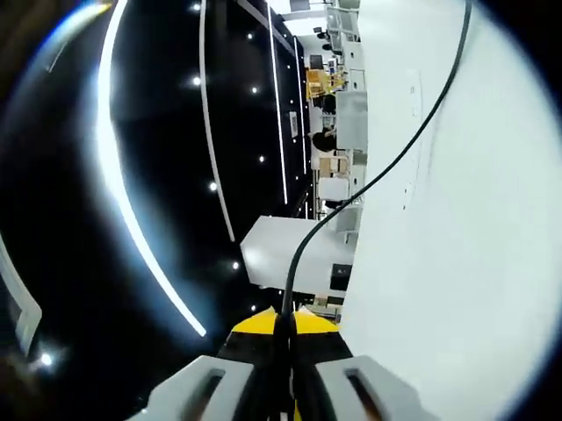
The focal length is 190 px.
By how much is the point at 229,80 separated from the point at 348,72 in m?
2.329

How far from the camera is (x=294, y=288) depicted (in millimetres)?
3381

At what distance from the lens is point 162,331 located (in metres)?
1.869

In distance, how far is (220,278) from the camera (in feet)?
10.486

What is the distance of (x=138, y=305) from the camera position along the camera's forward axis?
62.60 inches

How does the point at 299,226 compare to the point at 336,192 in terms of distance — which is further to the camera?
the point at 299,226

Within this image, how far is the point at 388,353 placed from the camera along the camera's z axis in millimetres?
249

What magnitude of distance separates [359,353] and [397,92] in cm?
75.4

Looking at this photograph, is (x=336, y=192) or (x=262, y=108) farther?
(x=262, y=108)

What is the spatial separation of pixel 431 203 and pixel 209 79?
343.8 centimetres

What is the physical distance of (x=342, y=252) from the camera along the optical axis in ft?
9.116

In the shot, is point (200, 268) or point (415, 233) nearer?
point (415, 233)

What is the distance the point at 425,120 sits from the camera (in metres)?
0.176

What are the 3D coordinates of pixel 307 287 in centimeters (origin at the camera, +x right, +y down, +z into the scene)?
(44.0, 118.8, 324.7)

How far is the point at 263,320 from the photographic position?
0.094 metres

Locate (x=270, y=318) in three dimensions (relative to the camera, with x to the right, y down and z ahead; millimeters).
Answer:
(-8, 55, 96)

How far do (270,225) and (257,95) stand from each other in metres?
3.103

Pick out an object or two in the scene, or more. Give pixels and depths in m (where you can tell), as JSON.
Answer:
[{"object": "white box", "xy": [284, 255], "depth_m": 3.041}, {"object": "thin cable", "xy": [388, 168]}]
